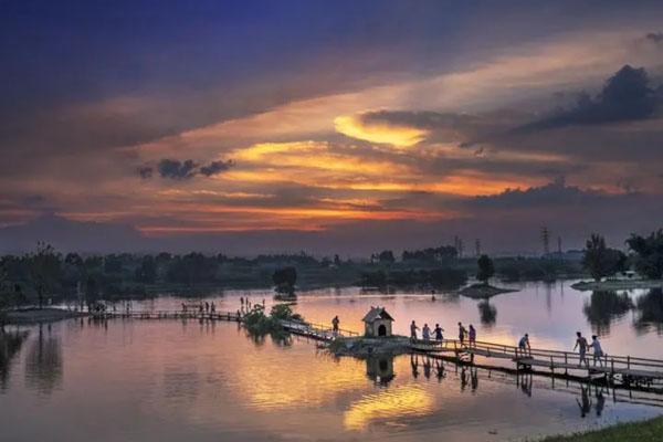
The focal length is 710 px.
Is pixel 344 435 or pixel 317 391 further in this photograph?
pixel 317 391

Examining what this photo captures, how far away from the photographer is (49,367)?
60.7m

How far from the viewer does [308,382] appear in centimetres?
4872

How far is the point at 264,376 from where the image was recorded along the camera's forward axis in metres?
52.4

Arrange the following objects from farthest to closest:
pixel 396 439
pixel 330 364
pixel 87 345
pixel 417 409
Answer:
pixel 87 345, pixel 330 364, pixel 417 409, pixel 396 439

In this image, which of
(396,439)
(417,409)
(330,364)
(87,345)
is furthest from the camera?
(87,345)

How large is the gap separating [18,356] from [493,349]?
45.6m

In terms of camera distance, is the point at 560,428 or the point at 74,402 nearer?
the point at 560,428

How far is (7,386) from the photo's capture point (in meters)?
51.6

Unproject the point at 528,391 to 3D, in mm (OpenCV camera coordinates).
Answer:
(12419, 10749, 44531)

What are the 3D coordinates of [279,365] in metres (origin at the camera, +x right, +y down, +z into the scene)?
(-4.32, 11.86, 58.19)

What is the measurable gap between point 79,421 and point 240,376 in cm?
1479

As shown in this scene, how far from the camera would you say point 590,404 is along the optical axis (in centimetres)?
4016

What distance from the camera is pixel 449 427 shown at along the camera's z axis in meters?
35.3

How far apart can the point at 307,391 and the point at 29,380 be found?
23.5 metres

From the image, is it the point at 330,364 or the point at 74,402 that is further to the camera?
the point at 330,364

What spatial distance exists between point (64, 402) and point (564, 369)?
113 feet

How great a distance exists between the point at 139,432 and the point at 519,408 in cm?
2068

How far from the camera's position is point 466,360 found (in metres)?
58.0

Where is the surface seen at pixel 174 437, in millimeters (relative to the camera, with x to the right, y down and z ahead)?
(-7827, 10738, 35156)

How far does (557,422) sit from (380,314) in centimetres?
3230

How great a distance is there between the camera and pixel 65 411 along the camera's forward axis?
42219 millimetres

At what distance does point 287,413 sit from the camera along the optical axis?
39062 mm
